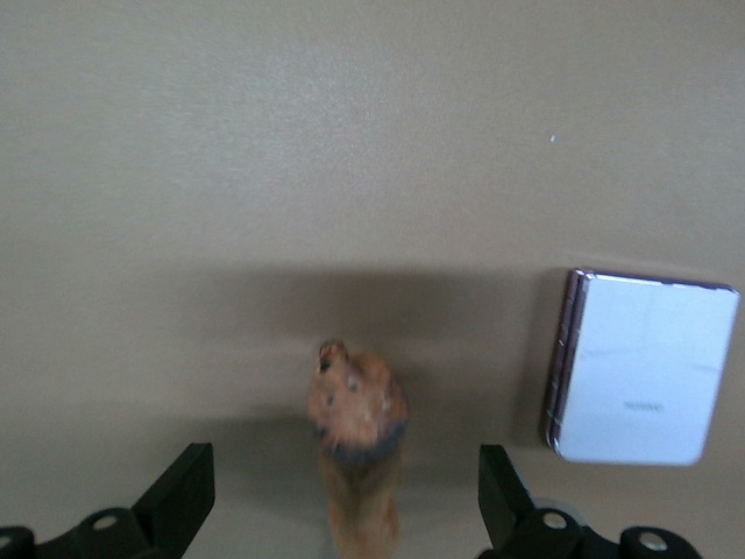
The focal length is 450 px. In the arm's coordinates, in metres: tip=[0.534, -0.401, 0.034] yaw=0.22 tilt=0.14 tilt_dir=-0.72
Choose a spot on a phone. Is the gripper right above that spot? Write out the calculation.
Phone: pixel (643, 342)
Where the gripper would land: (347, 455)
Error right in the picture ≈ 0.131 m
Error up in the picture ≈ 0.028 m
Picture right, in the arm's axes = (cos(yaw), sin(yaw)) = (cos(0.22), sin(0.22)) = (0.976, 0.218)
Picture up, in the arm's axes = (-sin(yaw), cos(yaw)) = (-0.218, 0.976)
Move = error right × picture right + error up × picture up = 0.131 × (0.976, 0.218) + 0.028 × (-0.218, 0.976) = (0.122, 0.056) m
Target = tip + move = (0.534, -0.401) + (0.122, 0.056) = (0.656, -0.345) m
Length of the move = √(0.122² + 0.056²) = 0.134 m
Lined up (within 0.02 m)? 0.134 ≥ 0.02, so no
